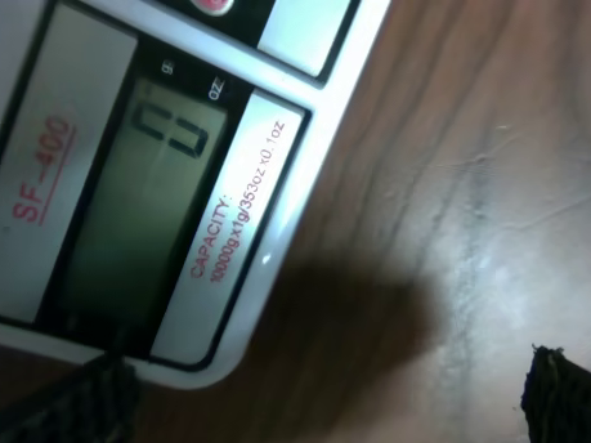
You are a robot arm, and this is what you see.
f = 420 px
- What is the true length of the display at (120,272), not its size in pixels? In inches, please. Just the number.
= 2.0
- Distance of the scale at (131,117) relative to the display at (120,272)? In inches, please. Just the number.
= 1.3
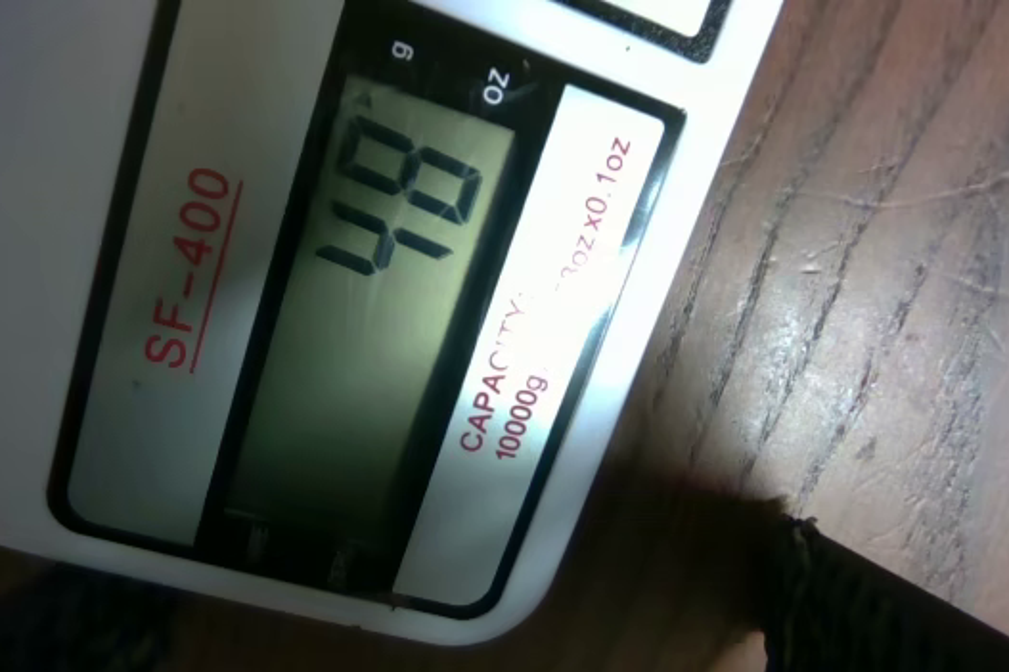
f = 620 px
- Distance of the display at (416,156) relative to the scale at (274,232)? In inches, please. Just the number.
= 0.7
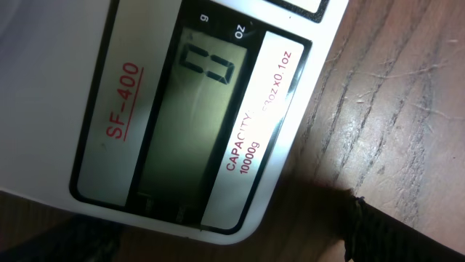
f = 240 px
- Distance of the scale at (157,88) relative to the display at (208,58)? In inches, please. Just the number.
= 0.7
